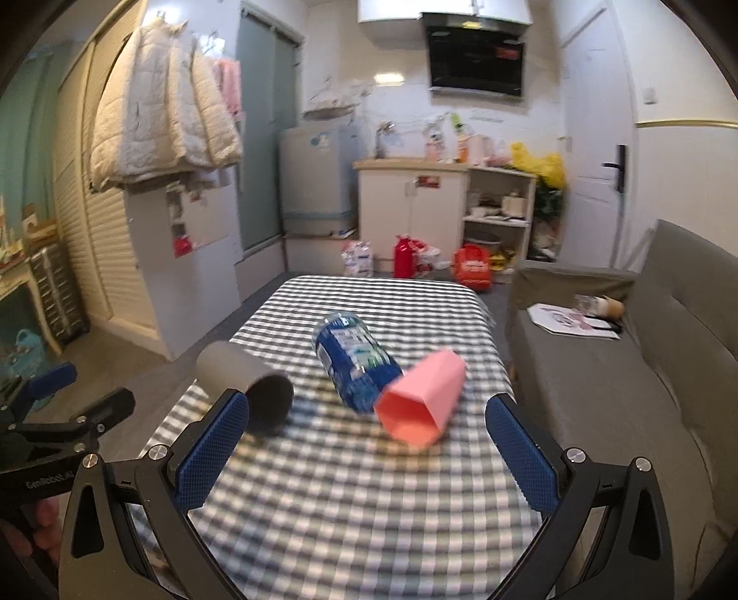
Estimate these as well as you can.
Prompt: So how far away from us is the surface at (x=374, y=219) in this picture? Use cm. Just the number.
Response: 190.4

Prompt: please estimate depth for the surface at (x=175, y=341)
Use cm. Just the number.
Response: 113.5

Prompt: From where this photo was taken, how far away is the surface at (x=345, y=118)? Use cm. Just the number.
Response: 187.0

Prompt: The surface at (x=540, y=366) vs the surface at (x=448, y=398), which is nearer the lens?
Response: surface at (x=448, y=398)

Prompt: What depth does the camera see the surface at (x=317, y=181) at? Use cm. Just the number.
Response: 178.0

Prompt: What's the depth to the surface at (x=540, y=345)? Use cm. Just the number.
Response: 72.3

